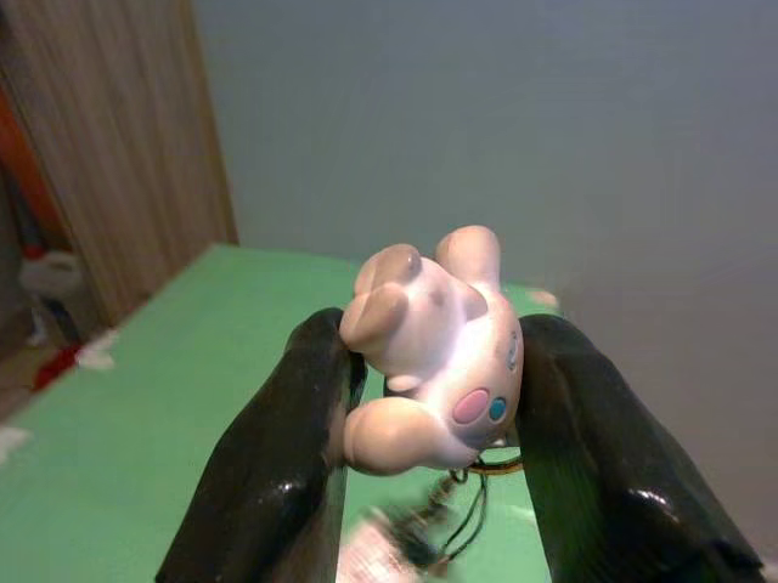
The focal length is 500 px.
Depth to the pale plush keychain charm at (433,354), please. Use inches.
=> The pale plush keychain charm at (433,354) sits 3.0 in from the camera.
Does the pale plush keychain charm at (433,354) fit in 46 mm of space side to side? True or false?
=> true
